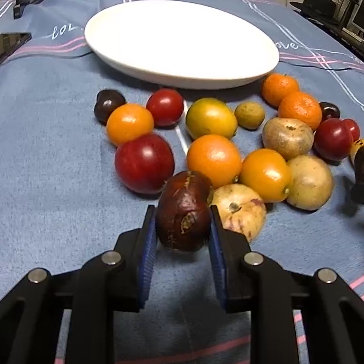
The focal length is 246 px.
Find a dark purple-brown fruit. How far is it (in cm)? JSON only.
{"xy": [184, 212], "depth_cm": 9.9}
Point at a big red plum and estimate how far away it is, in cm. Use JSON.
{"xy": [144, 163], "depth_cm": 14.5}
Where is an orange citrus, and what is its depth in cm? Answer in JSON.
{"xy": [214, 160], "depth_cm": 15.6}
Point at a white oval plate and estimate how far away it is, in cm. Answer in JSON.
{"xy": [181, 43], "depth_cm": 32.0}
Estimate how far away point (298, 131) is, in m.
0.188
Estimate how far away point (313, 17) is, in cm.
107.2
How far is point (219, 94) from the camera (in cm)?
25.7
